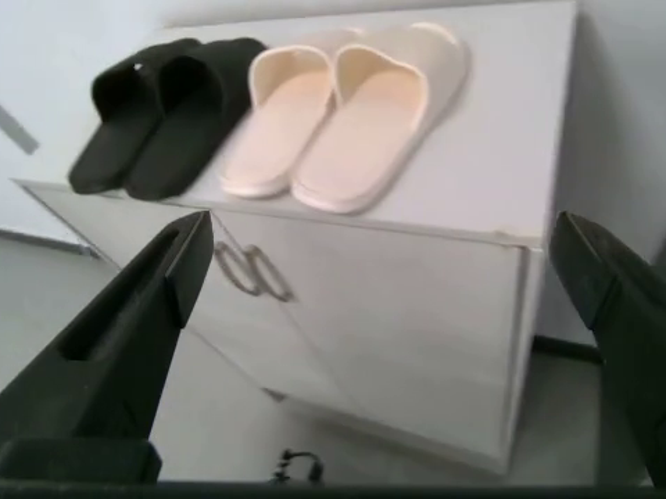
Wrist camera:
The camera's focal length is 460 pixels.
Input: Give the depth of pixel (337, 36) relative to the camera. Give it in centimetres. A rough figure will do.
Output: 43 centimetres
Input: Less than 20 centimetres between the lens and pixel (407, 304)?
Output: No
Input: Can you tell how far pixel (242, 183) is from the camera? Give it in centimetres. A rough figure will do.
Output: 38 centimetres
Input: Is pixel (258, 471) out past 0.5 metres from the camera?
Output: Yes
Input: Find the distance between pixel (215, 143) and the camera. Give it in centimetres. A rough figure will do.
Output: 42 centimetres
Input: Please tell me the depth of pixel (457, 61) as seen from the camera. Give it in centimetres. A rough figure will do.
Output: 38 centimetres
